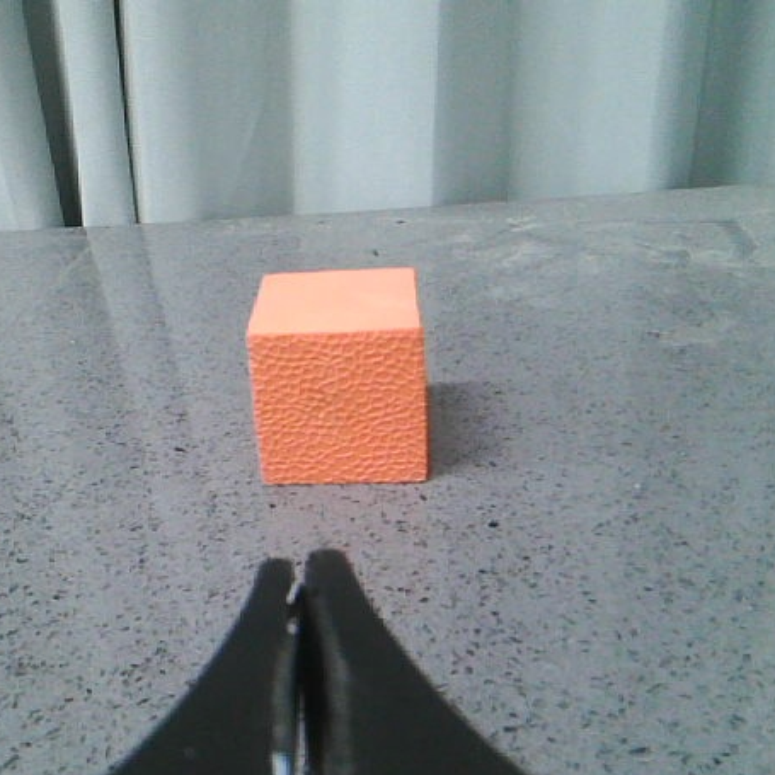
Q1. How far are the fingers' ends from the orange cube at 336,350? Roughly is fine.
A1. 166 millimeters

